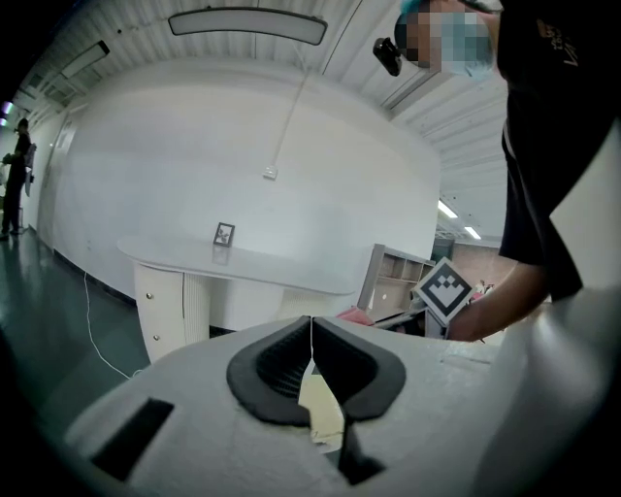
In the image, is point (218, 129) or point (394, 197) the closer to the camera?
point (218, 129)

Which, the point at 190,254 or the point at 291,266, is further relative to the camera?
the point at 291,266

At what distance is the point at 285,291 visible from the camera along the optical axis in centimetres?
69.8

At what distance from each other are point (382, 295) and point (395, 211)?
842 mm

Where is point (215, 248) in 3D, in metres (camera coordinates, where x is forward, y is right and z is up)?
(0.797, -0.564, -0.009)

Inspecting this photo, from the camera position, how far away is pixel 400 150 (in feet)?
4.085

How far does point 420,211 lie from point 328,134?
1254mm

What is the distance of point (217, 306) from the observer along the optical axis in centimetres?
95.4

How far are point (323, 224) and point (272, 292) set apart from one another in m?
0.643

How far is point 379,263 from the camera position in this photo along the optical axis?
3.724ft

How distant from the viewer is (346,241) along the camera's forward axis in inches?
45.68

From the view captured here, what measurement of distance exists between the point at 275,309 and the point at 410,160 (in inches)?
79.36

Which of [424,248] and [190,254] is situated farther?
[424,248]

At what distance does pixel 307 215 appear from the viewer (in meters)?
1.054

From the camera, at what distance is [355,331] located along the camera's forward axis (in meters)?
0.083

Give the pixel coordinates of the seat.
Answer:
(318, 402)

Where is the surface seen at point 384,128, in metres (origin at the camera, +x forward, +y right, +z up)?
(1.175, 0.779, 1.223)

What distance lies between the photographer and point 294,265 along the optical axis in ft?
3.077
